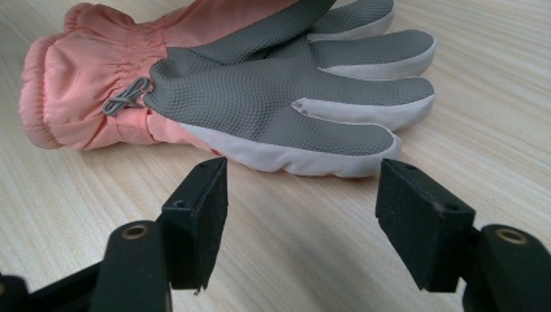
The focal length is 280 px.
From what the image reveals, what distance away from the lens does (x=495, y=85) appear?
0.165 metres

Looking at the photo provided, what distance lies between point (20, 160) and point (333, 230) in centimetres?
19.3

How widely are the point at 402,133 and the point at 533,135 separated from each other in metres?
0.065

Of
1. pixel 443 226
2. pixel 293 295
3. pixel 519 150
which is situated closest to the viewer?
pixel 443 226

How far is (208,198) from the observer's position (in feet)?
0.252

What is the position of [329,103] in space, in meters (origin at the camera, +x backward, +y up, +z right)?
(-0.138, 0.026, 0.027)

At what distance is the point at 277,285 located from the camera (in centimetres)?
12.5

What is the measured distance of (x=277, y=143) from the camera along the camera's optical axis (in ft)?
0.435

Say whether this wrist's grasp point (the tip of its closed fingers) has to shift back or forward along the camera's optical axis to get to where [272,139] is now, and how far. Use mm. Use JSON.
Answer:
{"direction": "forward", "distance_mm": 21}

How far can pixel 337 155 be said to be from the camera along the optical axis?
128 mm

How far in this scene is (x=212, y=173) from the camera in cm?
8.7

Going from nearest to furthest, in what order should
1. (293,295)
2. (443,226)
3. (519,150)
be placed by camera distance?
(443,226)
(293,295)
(519,150)

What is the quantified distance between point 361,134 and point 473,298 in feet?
0.260

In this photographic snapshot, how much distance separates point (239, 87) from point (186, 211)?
3.18 inches

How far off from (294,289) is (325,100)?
0.088 metres

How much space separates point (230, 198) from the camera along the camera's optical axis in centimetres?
14.8

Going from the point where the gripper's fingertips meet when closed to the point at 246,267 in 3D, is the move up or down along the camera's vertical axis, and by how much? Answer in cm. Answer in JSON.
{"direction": "down", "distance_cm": 4.5}

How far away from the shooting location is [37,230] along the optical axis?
0.150 m

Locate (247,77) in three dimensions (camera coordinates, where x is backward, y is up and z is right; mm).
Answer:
(-136, 38, -13)

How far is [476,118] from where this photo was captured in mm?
155

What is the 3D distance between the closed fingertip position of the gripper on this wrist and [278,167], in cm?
2.8

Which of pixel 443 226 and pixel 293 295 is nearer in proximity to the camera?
pixel 443 226

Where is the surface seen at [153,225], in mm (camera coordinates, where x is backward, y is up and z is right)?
(-67, -17, -29)

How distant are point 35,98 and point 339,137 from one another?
0.466ft

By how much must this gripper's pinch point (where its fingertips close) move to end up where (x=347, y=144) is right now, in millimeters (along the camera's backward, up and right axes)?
(-17, 11, 24)
